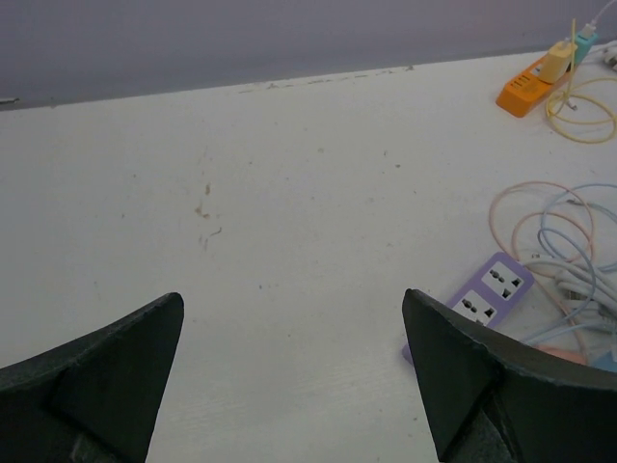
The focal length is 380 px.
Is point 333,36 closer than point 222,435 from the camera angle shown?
No

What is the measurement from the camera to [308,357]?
0.380m

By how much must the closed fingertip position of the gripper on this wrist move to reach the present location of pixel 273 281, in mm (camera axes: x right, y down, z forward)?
(-38, 28, 274)

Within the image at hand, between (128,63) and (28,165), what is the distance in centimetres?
20.6

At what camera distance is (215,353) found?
381 mm

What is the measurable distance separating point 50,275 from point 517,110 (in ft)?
2.179

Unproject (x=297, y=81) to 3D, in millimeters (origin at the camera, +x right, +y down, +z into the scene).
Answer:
(-28, -244, 598)

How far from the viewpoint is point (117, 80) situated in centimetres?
58.3

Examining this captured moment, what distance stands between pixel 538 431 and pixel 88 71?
2.260 ft

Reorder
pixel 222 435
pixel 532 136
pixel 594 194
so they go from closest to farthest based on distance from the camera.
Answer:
pixel 222 435 < pixel 594 194 < pixel 532 136

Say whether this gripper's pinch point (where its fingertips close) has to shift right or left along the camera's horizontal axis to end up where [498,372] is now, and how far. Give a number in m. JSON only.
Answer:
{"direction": "right", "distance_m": 0.045}

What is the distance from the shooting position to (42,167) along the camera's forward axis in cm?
49.8

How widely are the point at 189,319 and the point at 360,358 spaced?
0.183 meters

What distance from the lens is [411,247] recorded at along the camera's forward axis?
17.64 inches

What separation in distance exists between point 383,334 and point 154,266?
26.6 centimetres

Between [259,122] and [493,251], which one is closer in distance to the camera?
[493,251]

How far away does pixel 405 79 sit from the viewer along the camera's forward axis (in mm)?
606

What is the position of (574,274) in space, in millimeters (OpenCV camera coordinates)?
(298, 46, 427)

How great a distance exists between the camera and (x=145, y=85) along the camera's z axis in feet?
1.954

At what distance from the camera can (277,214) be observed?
468mm

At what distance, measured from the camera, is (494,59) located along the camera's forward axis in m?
0.639

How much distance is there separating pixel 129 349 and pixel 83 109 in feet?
1.916

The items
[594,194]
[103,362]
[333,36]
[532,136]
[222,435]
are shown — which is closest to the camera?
[103,362]

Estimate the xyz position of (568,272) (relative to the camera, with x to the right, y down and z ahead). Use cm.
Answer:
(29.4, 4.4, 43.1)

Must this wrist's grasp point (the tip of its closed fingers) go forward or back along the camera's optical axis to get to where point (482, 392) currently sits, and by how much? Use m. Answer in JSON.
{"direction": "back", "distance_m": 0.066}

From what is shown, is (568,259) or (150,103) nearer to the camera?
(568,259)

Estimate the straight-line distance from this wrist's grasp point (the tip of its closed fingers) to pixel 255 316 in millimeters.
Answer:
266
